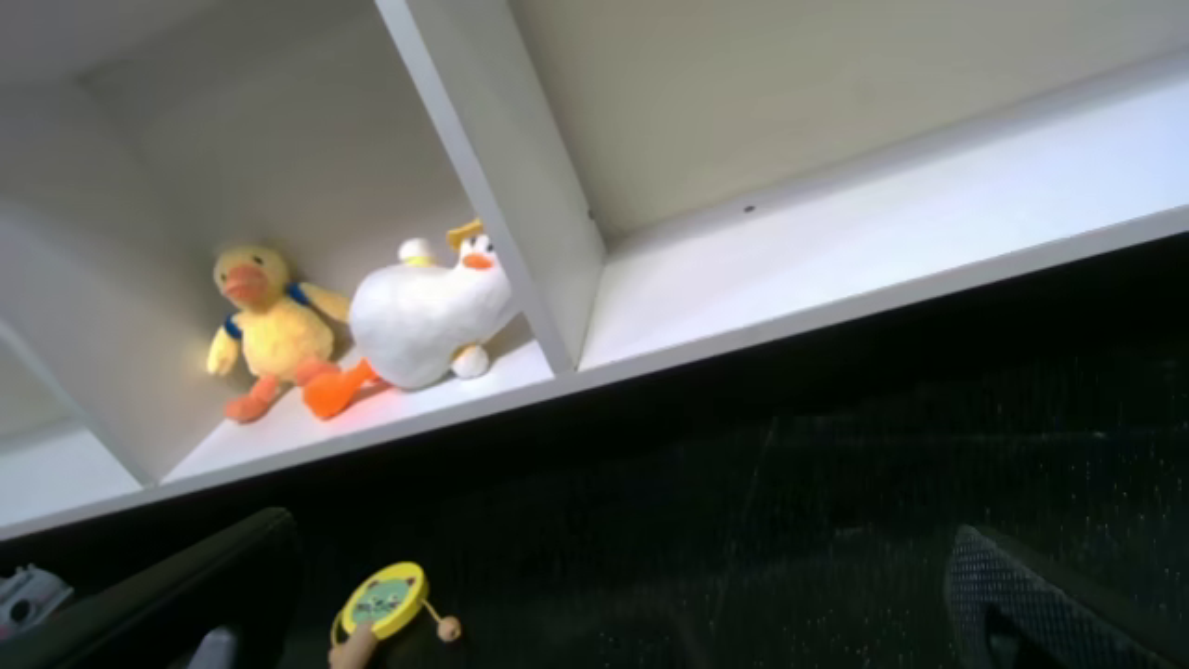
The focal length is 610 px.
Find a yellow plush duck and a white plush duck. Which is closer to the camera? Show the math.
Yellow plush duck: at (287, 337), depth: about 45.1 cm
White plush duck: at (431, 309), depth: about 34.8 cm
Depths: 34.8 < 45.1
Answer: white plush duck
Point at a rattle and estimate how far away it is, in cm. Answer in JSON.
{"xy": [385, 603], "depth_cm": 33.9}
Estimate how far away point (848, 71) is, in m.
0.42
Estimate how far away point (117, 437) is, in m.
0.40
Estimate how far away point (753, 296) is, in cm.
32.3
